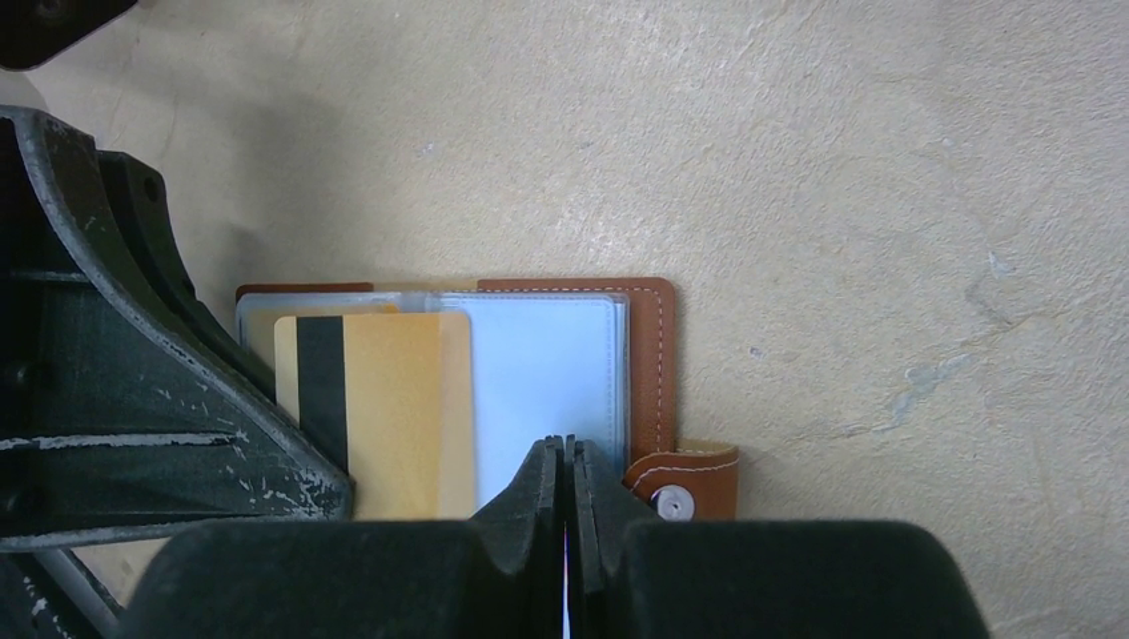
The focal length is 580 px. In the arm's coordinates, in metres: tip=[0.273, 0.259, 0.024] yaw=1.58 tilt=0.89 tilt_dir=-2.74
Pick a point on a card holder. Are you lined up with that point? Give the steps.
Card holder: at (650, 353)
Spot straight below the gripper: (588, 422)
Gap right in the picture ≈ 0.018 m
Gap up in the picture ≈ 0.019 m
Picture right, in the arm's axes = (cos(yaw), sin(yaw)) = (cos(1.58), sin(1.58)) = (-0.009, 1.000)
Picture up, in the arm's axes = (-sin(yaw), cos(yaw)) = (-1.000, -0.009)
Move = gap right · picture right + gap up · picture up = 0.018 · (-0.009, 1.000) + 0.019 · (-1.000, -0.009) = (-0.019, 0.018) m
Goal = tip + move = (0.273, 0.259) + (-0.019, 0.018) = (0.254, 0.277) m
Length of the move = √((-0.019)² + 0.018²) = 0.026 m
Lined up (within 0.02 m)? 0.026 ≥ 0.02, so no
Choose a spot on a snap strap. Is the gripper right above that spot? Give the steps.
Snap strap: at (679, 486)
Spot straight below the gripper: (588, 422)
Gap right in the picture ≈ 0.029 m
Gap up in the picture ≈ -0.011 m
Picture right, in the arm's axes = (cos(yaw), sin(yaw)) = (cos(1.58), sin(1.58)) = (-0.009, 1.000)
Picture up, in the arm's axes = (-sin(yaw), cos(yaw)) = (-1.000, -0.009)
Move = gap right · picture right + gap up · picture up = 0.029 · (-0.009, 1.000) + (-0.011) · (-1.000, -0.009) = (0.011, 0.029) m
Goal = tip + move = (0.273, 0.259) + (0.011, 0.029) = (0.284, 0.288) m
Length of the move = √(0.011² + 0.029²) = 0.031 m
Lined up (within 0.02 m)? 0.031 ≥ 0.02, so no
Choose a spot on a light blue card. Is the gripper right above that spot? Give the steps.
Light blue card: at (539, 360)
Spot straight below the gripper: (588, 422)
Gap right in the picture ≈ -0.011 m
Gap up in the picture ≈ 0.017 m
Picture right, in the arm's axes = (cos(yaw), sin(yaw)) = (cos(1.58), sin(1.58)) = (-0.009, 1.000)
Picture up, in the arm's axes = (-sin(yaw), cos(yaw)) = (-1.000, -0.009)
Move = gap right · picture right + gap up · picture up = -0.011 · (-0.009, 1.000) + 0.017 · (-1.000, -0.009) = (-0.017, -0.011) m
Goal = tip + move = (0.273, 0.259) + (-0.017, -0.011) = (0.256, 0.248) m
Length of the move = √((-0.017)² + (-0.011)²) = 0.02025 m
Lined up (within 0.02 m)? 0.02025 ≥ 0.02, so no
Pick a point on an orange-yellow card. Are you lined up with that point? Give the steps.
Orange-yellow card: at (400, 400)
Spot straight below the gripper: (588, 422)
Gap right in the picture ≈ -0.048 m
Gap up in the picture ≈ 0.005 m
Picture right, in the arm's axes = (cos(yaw), sin(yaw)) = (cos(1.58), sin(1.58)) = (-0.009, 1.000)
Picture up, in the arm's axes = (-sin(yaw), cos(yaw)) = (-1.000, -0.009)
Move = gap right · picture right + gap up · picture up = -0.048 · (-0.009, 1.000) + 0.005 · (-1.000, -0.009) = (-0.005, -0.048) m
Goal = tip + move = (0.273, 0.259) + (-0.005, -0.048) = (0.268, 0.211) m
Length of the move = √((-0.005)² + (-0.048)²) = 0.048 m
Lined up (within 0.02 m)? 0.048 ≥ 0.02, so no
